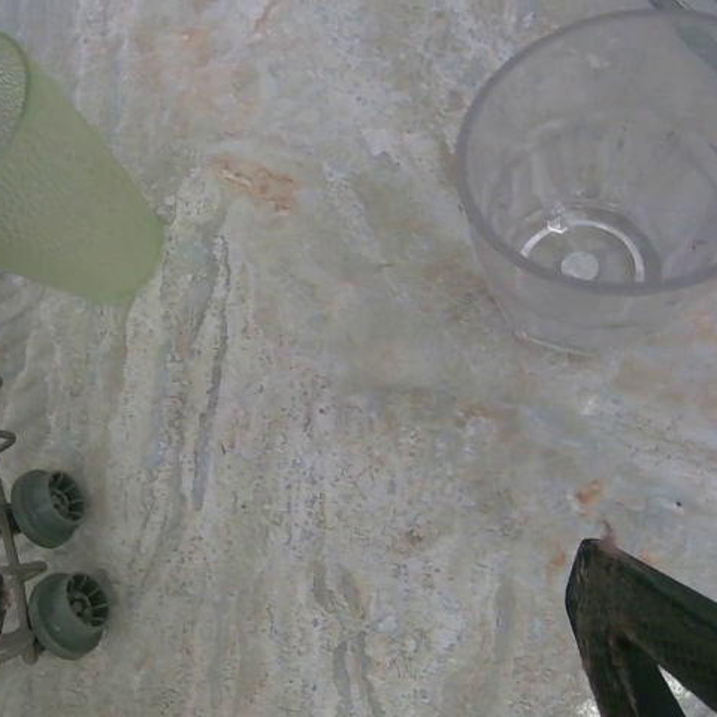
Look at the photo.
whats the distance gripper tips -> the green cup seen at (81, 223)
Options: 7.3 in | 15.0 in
7.3 in
